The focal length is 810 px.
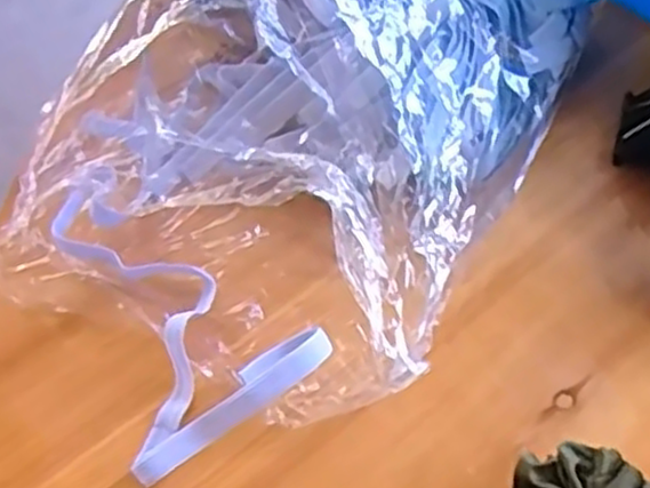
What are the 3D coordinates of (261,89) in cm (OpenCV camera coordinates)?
(-3.4, -8.2, 42.5)

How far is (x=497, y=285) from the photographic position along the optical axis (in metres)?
0.41

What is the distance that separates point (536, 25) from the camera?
0.44m

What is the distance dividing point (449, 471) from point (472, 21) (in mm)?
222

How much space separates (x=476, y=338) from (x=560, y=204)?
95 mm

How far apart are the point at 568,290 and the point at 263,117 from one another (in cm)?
17.8

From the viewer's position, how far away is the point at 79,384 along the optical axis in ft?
1.23

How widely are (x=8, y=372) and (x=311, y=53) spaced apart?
8.64 inches

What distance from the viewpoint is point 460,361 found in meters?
0.39

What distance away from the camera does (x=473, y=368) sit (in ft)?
1.26

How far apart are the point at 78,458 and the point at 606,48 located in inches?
14.89

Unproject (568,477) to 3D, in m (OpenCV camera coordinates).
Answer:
(0.093, 0.090, 0.323)

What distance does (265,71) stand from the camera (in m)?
0.42

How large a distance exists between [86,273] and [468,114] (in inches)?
8.06

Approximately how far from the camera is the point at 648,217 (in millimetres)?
434

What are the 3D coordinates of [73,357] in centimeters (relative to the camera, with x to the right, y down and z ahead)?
(-12.2, 5.4, 38.3)

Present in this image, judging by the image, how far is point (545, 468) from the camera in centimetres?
32.5

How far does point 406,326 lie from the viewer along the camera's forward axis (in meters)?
0.31
